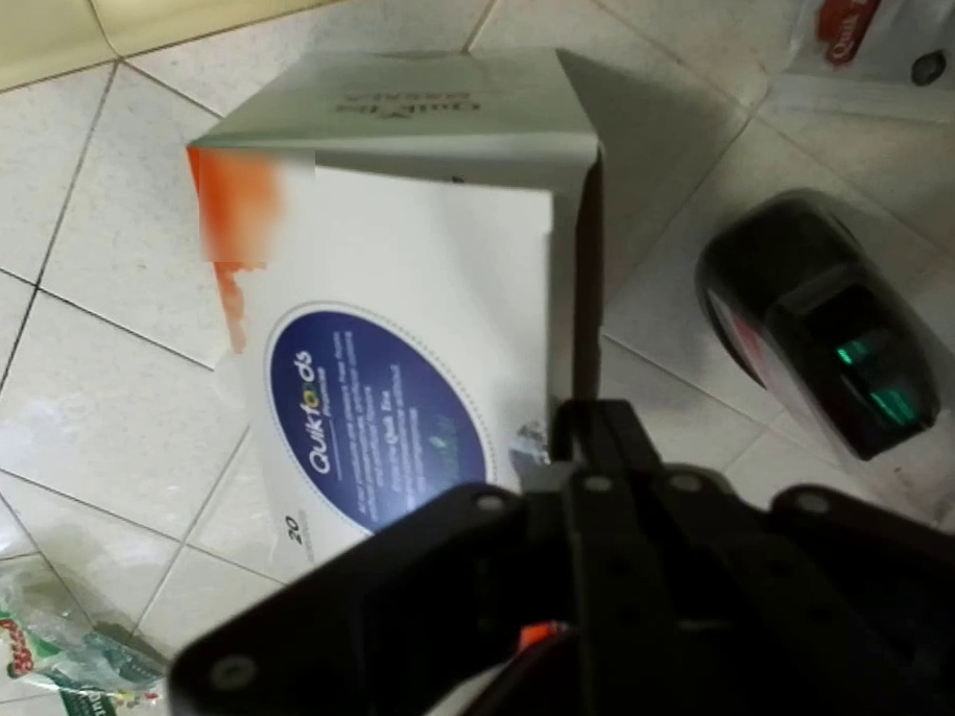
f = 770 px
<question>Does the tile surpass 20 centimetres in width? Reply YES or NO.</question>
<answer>NO.</answer>
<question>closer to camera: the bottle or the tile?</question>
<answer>The bottle.</answer>
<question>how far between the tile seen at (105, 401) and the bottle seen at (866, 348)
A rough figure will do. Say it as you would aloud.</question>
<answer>Thirty-two centimetres.</answer>
